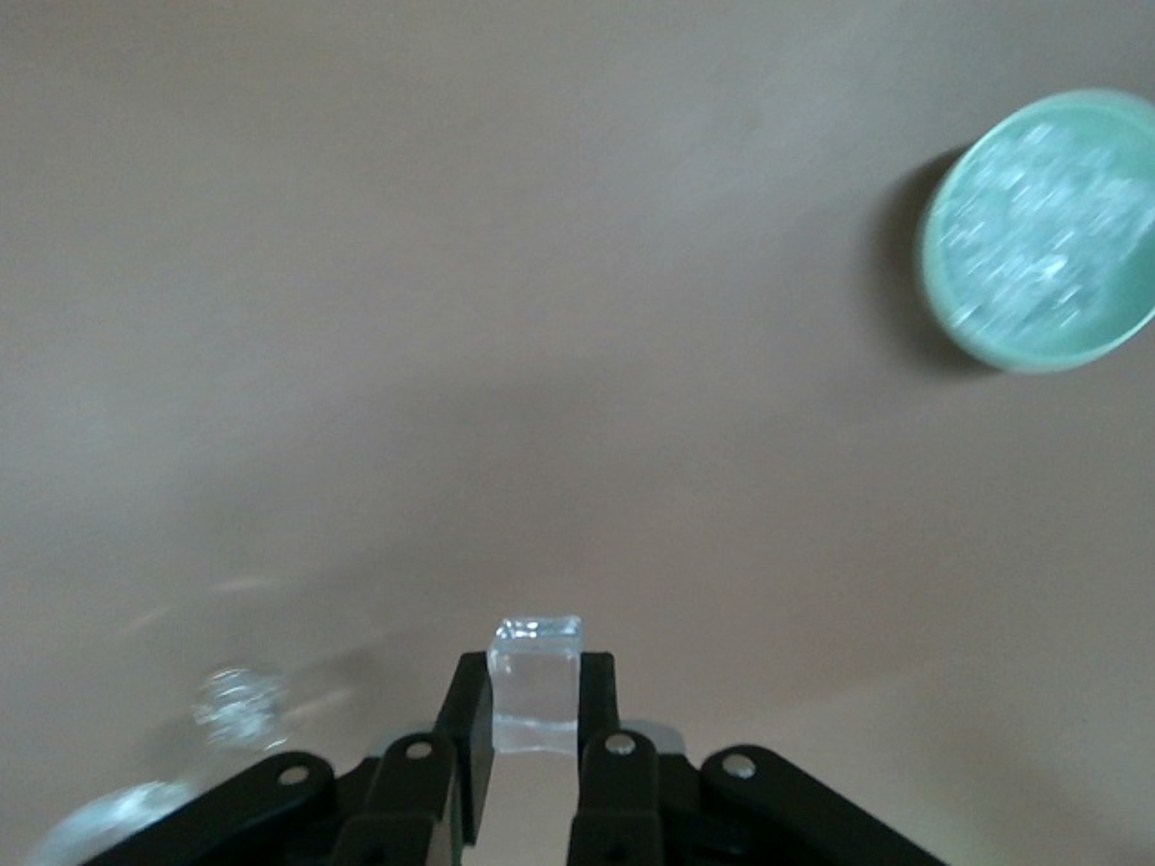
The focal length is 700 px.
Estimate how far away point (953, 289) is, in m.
0.38
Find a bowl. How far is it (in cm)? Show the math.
Location: (1045, 231)
Edge pixels: (1034, 101), (1034, 372)
Span in pixels = 372 − 101 = 271 px
True span ≈ 13.9 cm
Depth = focal length × true span ÷ span in pixels = 700 × 13.9 ÷ 271 = 35.9 cm
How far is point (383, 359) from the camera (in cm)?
43.5
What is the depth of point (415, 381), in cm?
43.8
